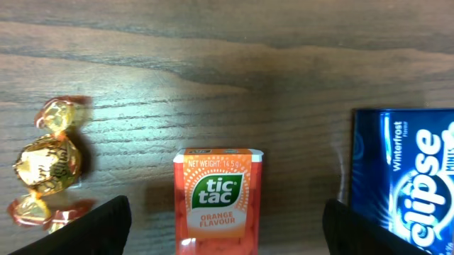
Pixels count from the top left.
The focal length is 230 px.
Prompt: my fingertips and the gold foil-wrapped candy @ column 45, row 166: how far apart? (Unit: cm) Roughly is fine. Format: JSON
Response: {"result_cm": 8}

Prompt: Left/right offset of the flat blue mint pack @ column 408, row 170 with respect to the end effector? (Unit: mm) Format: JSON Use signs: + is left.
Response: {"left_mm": -81}

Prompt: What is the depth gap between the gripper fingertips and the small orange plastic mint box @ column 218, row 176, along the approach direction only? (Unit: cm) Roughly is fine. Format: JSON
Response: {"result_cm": 1}

